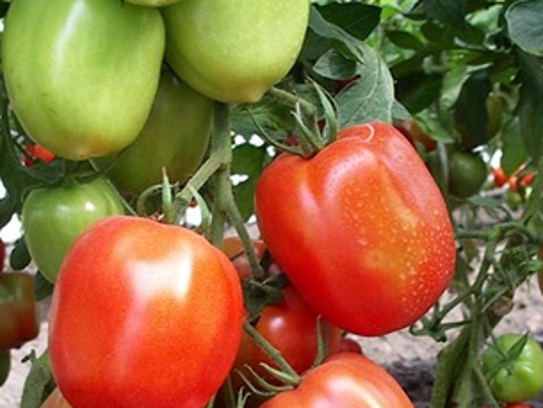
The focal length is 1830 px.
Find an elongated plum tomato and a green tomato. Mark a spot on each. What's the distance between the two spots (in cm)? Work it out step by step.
Elongated plum tomato: at (143, 325), depth ≈ 59.2 cm
Green tomato: at (164, 139), depth ≈ 67.6 cm
Gap across the image ≈ 6.6 cm
Depth gap = 67.6 − 59.2 = 8.4 cm
Straight-line distance = √(gap across the image² + depth gap²) = √(6.6² + 8.4²) = 10.7 cm
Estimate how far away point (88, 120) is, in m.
0.613
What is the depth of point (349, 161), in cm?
65.2
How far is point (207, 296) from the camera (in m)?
0.599
